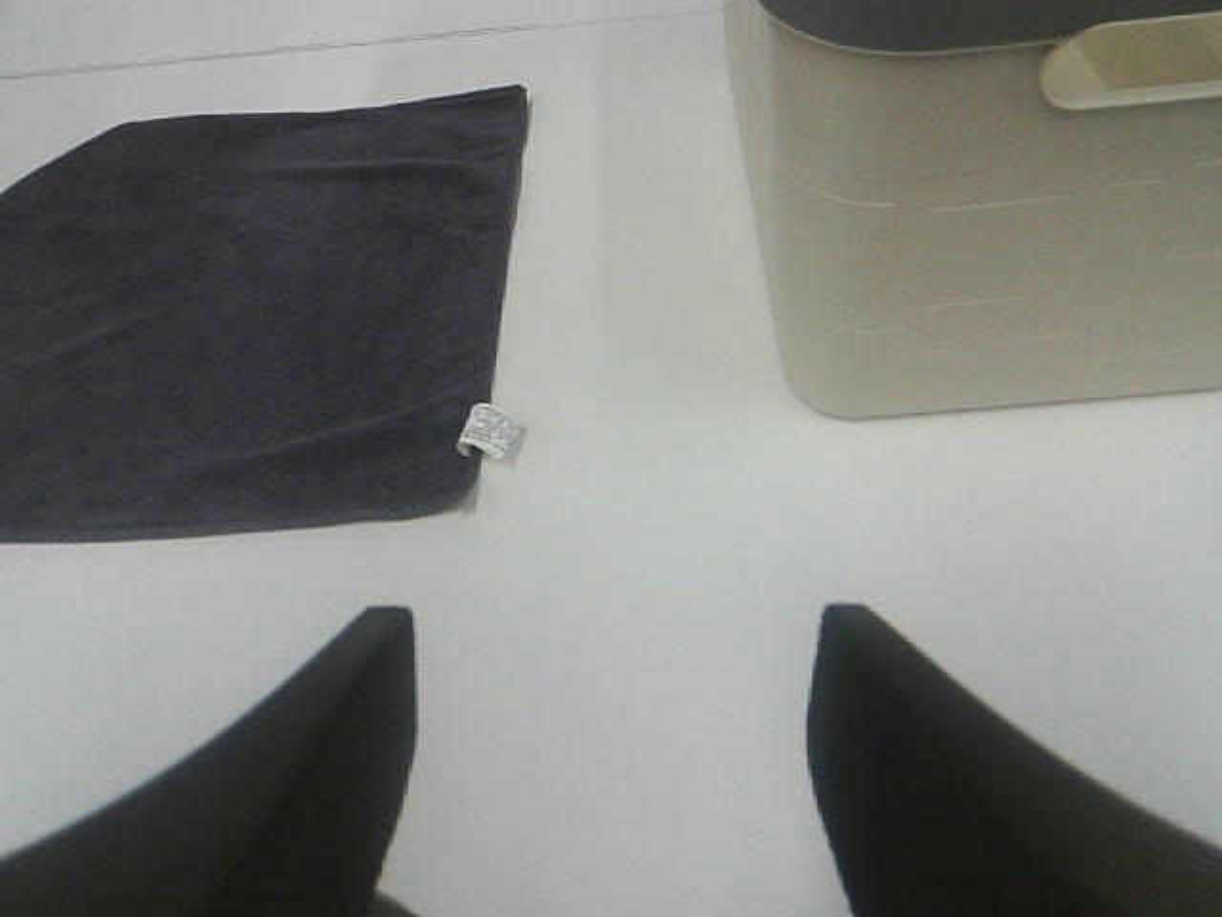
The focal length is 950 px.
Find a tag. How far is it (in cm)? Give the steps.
Pixel: (491, 432)
Edge pixels: (467, 424), (515, 448)
Size in pixels = sqrt((515 - 467)^2 + (448 - 424)^2) = 54 px
Physical size: about 2.7 cm
Depth = focal length * physical size / size in pixels = 950 * 2.7 / 54 = 47.5 cm
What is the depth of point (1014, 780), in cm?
7.9
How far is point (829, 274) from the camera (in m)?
0.383
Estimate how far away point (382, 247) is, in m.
0.578
